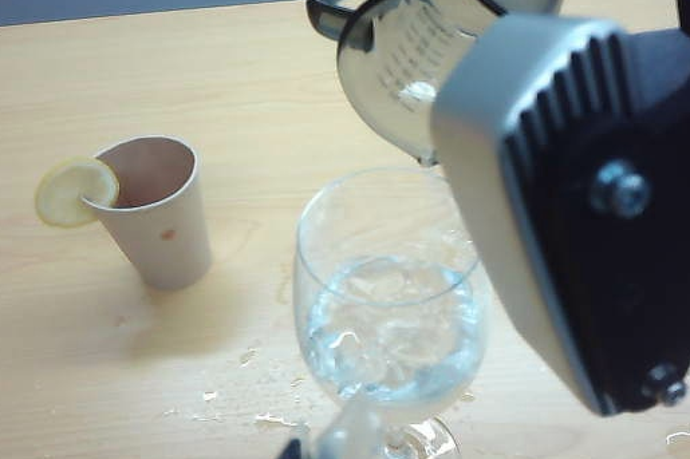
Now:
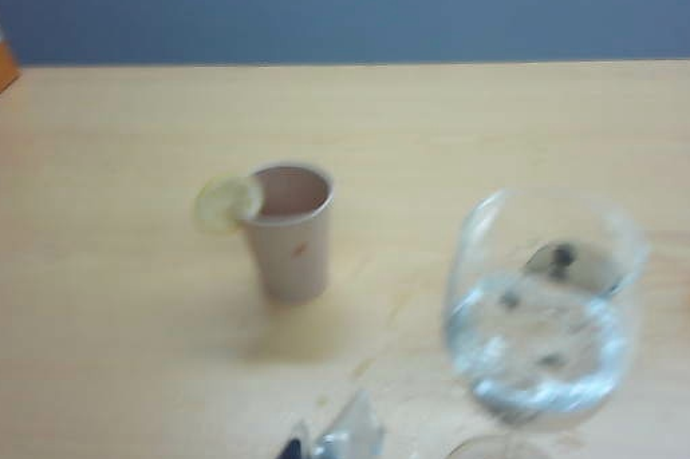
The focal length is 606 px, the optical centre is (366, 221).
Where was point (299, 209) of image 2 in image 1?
[162, 188]
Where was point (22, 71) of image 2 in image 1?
out of view
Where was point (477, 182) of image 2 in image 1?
[363, 132]
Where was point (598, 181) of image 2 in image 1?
hidden
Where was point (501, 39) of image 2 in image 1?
out of view
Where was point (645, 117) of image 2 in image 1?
hidden
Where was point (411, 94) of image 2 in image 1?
[291, 37]
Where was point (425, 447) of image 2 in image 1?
[319, 425]
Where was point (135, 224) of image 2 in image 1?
out of view
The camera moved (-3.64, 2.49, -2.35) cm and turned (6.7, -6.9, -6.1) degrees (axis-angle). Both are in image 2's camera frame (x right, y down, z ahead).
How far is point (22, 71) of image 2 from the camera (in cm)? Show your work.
In image 1: out of view, so can't triangulate
Depth ~ 82.1 cm
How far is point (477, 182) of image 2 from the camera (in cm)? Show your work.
In image 1: (363, 132)
Lens distortion: small
Corrected for the turn = (363, 132) rotated by (-6.7, 6.9, 6.1) degrees = (442, 207)
Parallax in x = 442 - 477 = -35 px
Pixels from centre = 442 - 366 = 76 px
Depth = (focal length * move right - pixels from centre * move ahead) / parallax = (606 * (-3.64) - 76 * (-2.35)) / (-35) = (-2205.84 - (-178.6)) / (-35) = -2027.24 / (-35) = 57.9 cm
